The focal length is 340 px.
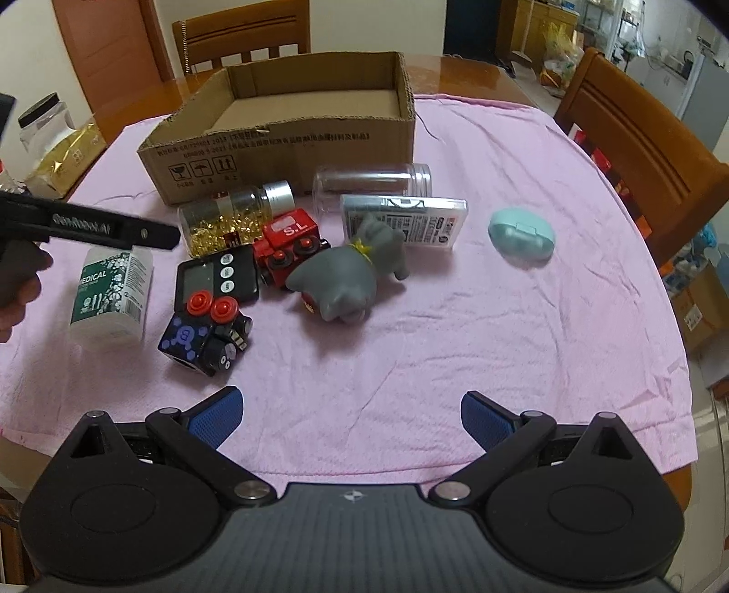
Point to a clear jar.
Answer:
(372, 185)

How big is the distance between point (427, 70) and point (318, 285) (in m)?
0.536

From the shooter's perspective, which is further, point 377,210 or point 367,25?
point 367,25

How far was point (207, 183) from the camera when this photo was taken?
0.280 meters

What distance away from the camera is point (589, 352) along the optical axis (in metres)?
0.205

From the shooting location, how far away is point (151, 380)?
209 millimetres

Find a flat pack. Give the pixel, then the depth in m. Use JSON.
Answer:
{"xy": [406, 219], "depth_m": 0.226}

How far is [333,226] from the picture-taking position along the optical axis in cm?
27.6

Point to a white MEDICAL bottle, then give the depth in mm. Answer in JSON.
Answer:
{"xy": [112, 297], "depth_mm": 199}

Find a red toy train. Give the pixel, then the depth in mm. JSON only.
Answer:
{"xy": [290, 242], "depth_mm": 234}

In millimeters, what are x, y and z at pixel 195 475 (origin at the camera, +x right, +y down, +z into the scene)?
(-34, 35, 61)

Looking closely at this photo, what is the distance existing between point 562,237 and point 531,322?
0.103 meters

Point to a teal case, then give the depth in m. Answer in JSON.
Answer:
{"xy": [522, 233], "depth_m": 0.241}

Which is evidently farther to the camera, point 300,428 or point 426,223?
point 426,223

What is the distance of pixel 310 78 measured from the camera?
39.4 cm

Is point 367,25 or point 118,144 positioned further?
point 367,25

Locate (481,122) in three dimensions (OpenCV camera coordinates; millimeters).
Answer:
(165, -245, 364)

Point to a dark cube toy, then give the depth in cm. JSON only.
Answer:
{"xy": [203, 335], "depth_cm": 19.6}

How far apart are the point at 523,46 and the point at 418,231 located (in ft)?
12.691

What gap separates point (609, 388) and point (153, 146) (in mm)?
445

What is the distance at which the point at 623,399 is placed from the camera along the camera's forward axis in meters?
0.184

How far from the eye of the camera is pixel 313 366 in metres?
0.213

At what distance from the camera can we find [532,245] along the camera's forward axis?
0.239 m
